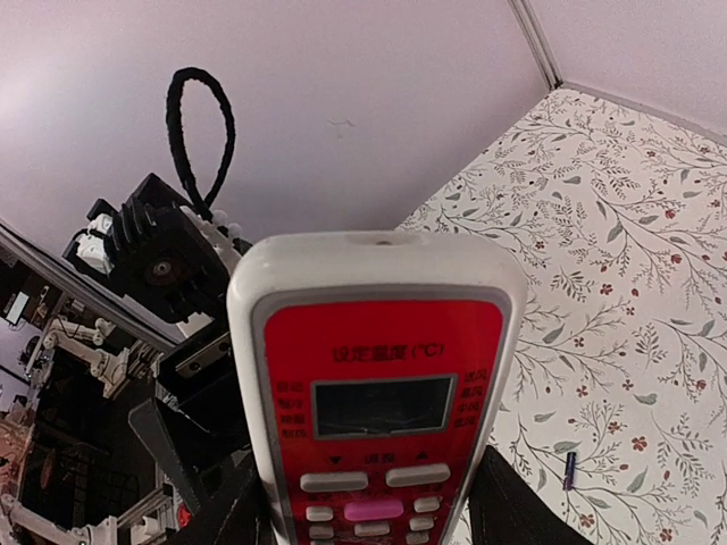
more remote of the spot at (381, 216) and the spot at (356, 245)	The spot at (381, 216).
the spot at (464, 242) depth (from camera)	6.8 cm.
farther one between the spot at (309, 114) and the spot at (347, 416)	The spot at (309, 114).
the spot at (70, 144) camera depth	49.2 cm.
the spot at (332, 110) distance to camera	64.0 cm.
3D dist the spot at (347, 416) to the spot at (381, 216)	73.2 cm.
